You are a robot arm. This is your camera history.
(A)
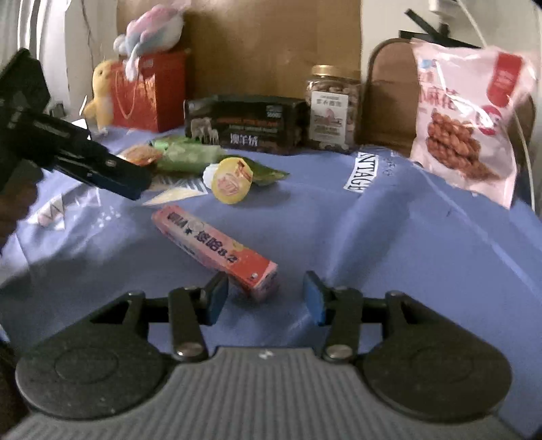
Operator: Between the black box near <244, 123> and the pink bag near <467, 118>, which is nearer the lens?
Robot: pink bag
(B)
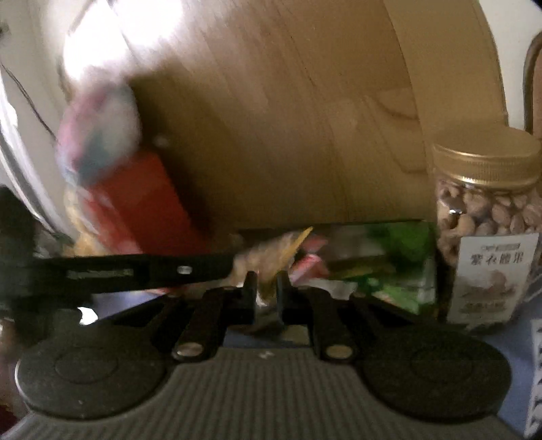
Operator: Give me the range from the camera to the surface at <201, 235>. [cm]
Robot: 38.4
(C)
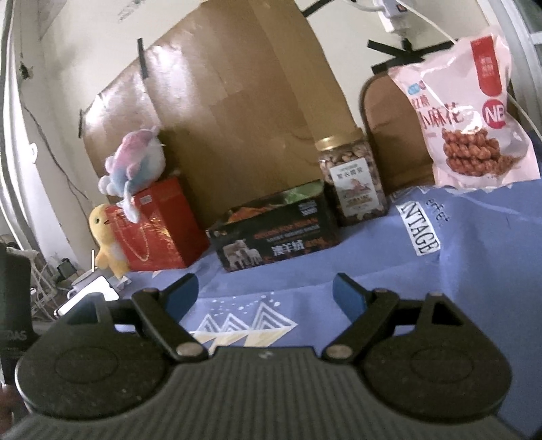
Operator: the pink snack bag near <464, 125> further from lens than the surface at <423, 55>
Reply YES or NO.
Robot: NO
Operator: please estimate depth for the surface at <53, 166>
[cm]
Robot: 64.7
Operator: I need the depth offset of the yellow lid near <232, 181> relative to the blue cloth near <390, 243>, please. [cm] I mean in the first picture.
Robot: 5.5
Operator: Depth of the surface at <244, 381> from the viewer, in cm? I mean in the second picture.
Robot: 4.6
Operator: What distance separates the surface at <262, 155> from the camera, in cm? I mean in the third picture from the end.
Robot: 37.8
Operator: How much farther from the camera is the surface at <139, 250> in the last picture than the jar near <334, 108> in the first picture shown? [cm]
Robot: 18.4
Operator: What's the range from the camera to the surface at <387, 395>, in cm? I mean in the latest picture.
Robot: 3.8
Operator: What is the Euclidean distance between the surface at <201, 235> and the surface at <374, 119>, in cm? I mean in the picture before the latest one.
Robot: 29.5
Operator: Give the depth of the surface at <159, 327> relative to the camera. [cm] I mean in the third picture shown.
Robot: 6.6
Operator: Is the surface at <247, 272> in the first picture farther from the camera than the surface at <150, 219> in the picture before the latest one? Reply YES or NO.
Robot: NO
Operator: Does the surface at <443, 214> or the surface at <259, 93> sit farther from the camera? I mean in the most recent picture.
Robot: surface at <259, 93>
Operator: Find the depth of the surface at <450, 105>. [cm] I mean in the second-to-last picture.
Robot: 14.7
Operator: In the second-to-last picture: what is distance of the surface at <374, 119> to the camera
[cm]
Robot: 19.1
